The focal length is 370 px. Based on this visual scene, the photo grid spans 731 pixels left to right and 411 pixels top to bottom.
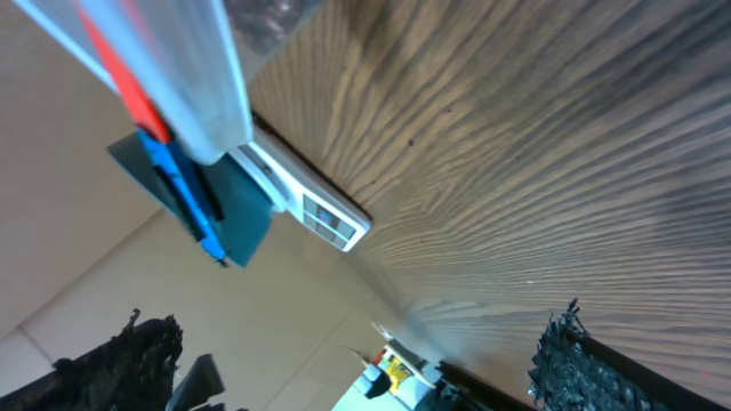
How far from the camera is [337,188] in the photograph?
0.318 metres

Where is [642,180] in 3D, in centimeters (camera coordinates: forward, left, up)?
(10.1, -7.7, 0.6)

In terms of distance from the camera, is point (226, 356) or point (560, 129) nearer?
point (560, 129)

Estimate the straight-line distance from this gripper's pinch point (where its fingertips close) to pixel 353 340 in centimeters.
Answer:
111.7

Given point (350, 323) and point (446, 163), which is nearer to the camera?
point (446, 163)

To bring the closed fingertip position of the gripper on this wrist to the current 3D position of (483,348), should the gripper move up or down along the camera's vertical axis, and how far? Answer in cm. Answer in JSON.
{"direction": "down", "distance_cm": 11.8}

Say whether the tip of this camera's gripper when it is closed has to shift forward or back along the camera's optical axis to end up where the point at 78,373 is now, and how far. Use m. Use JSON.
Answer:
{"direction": "back", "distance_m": 0.031}

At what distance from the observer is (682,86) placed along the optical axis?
0.254 ft

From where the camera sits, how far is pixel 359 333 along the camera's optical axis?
1.149 metres

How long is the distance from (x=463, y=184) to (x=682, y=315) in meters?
0.092

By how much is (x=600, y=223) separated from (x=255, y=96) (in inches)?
9.72

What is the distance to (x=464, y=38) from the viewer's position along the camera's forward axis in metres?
0.107

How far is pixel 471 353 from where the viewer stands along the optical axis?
17.69 inches

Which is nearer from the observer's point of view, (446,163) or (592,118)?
(592,118)

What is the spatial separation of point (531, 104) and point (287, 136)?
227 mm

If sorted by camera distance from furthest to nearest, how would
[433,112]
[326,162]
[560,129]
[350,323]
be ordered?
[350,323], [326,162], [433,112], [560,129]

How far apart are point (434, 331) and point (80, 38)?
1.630 ft

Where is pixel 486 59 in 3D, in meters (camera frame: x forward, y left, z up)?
(0.108, -0.036, 0.042)

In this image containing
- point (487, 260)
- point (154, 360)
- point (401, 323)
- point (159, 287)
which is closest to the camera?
point (154, 360)

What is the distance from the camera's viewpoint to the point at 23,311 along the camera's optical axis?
2.858 feet

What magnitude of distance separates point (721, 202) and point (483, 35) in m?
0.073

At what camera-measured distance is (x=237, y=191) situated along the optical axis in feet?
1.046

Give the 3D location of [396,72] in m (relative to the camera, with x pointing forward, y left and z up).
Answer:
(0.142, -0.013, 0.050)

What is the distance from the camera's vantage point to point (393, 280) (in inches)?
17.48

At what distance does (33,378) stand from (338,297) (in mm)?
798

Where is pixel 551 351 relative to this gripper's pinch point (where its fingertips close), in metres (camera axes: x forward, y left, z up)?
(-0.004, -0.046, -0.001)

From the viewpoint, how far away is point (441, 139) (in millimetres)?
155
